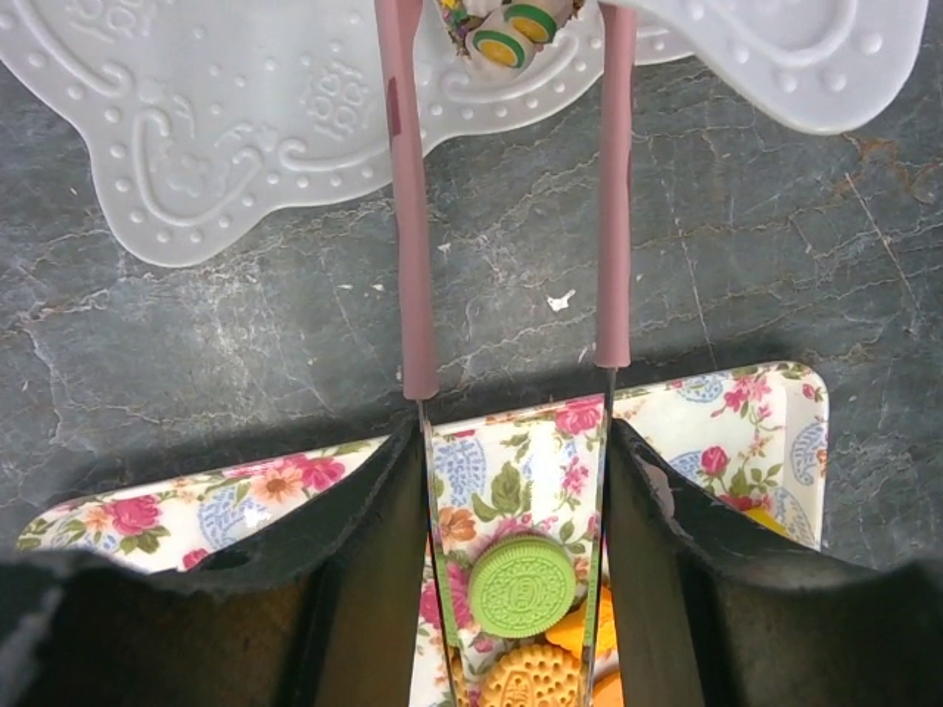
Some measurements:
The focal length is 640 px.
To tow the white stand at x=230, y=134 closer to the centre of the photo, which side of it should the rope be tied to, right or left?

right

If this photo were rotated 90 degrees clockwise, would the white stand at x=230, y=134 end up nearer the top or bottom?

top

